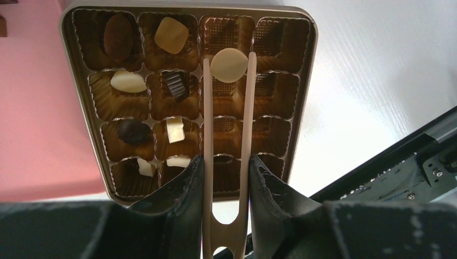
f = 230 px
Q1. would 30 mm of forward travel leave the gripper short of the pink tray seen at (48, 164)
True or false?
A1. True

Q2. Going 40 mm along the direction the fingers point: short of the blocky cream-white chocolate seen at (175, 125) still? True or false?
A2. True

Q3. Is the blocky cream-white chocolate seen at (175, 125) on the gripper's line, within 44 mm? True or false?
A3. False

